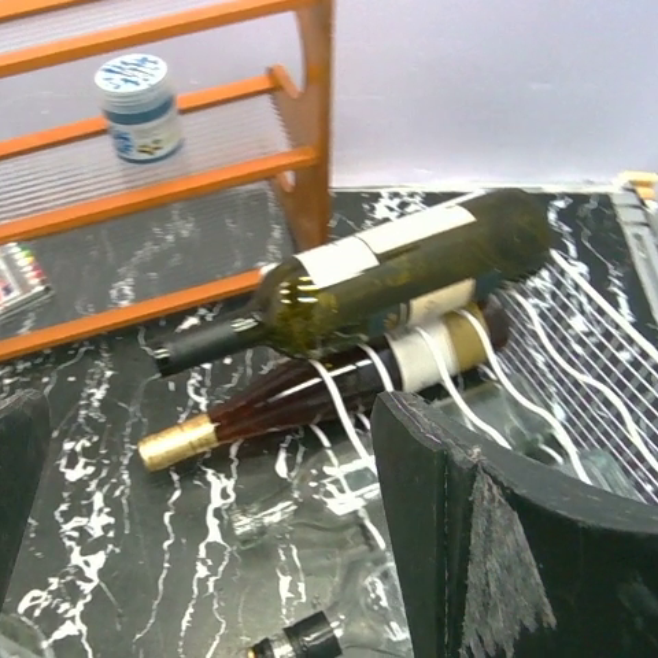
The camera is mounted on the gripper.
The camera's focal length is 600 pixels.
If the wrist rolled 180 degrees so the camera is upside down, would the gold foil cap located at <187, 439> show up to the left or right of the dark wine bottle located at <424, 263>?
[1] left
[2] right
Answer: 2
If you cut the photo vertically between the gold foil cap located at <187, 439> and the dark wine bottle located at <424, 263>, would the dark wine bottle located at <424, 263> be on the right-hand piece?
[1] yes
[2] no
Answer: 1
